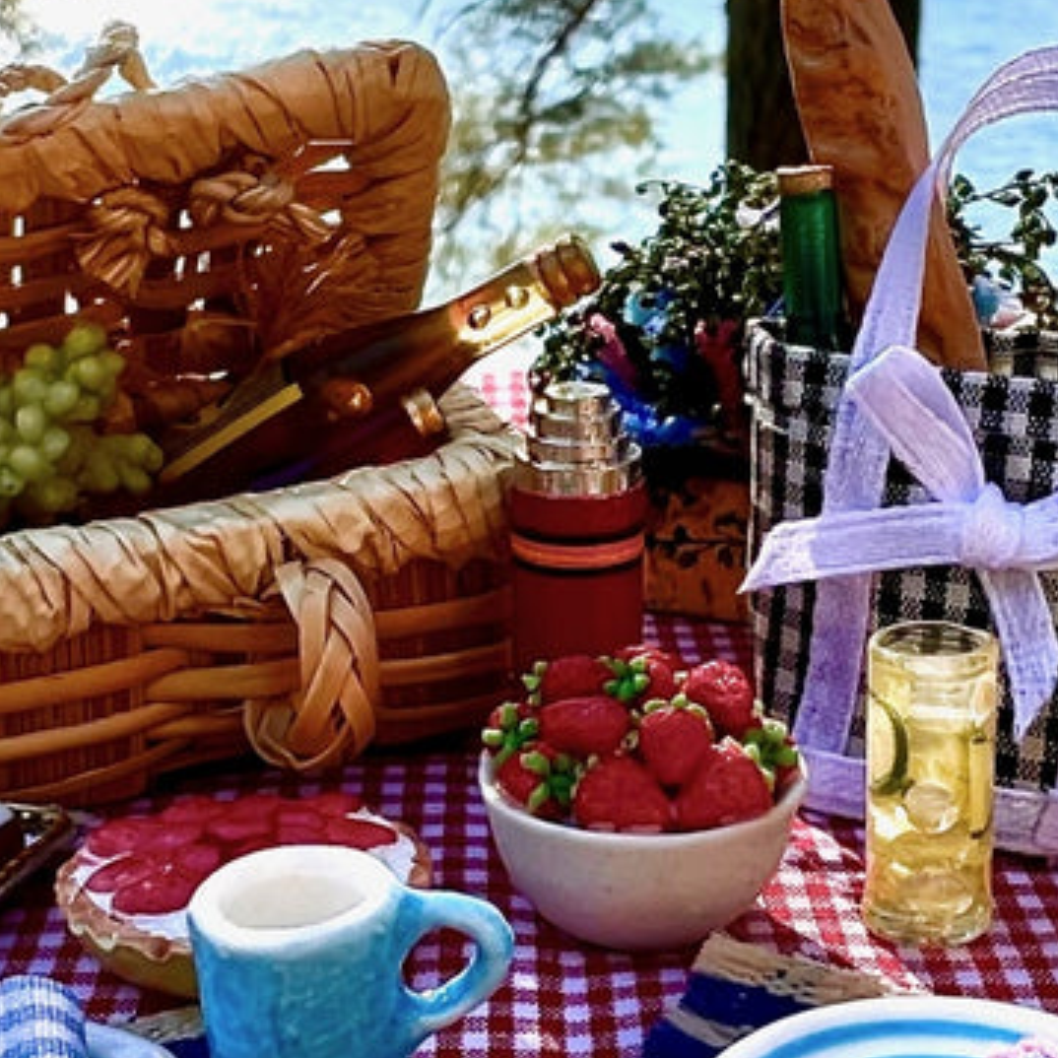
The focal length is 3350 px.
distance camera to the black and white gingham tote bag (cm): 18.6
